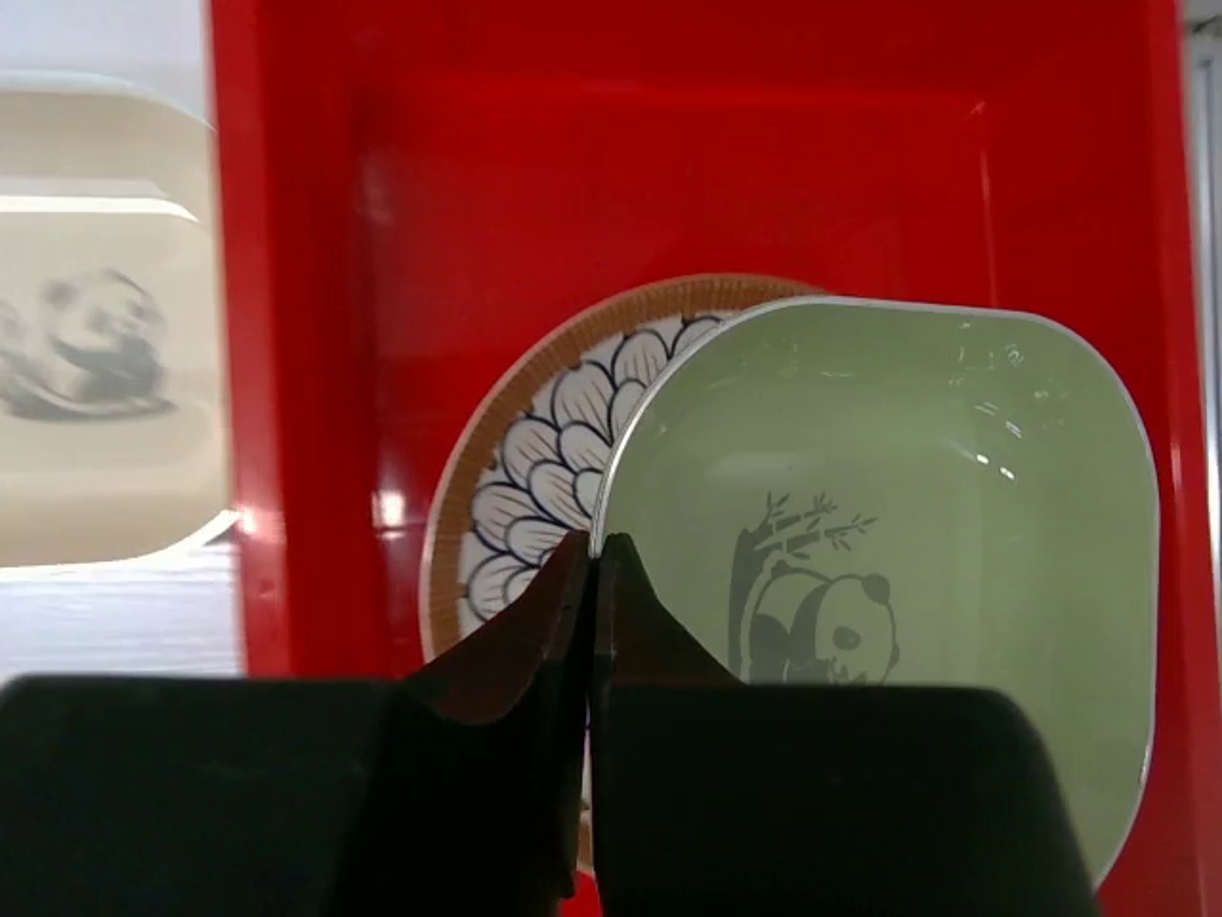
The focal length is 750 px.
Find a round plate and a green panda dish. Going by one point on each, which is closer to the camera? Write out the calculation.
Round plate: pixel (527, 459), depth ~ 24.4 cm
Green panda dish: pixel (863, 491), depth ~ 17.2 cm
Depths: 17.2 < 24.4
Closer to the camera: green panda dish
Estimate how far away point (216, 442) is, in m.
0.250
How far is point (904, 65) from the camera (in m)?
0.273
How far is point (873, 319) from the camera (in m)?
0.158
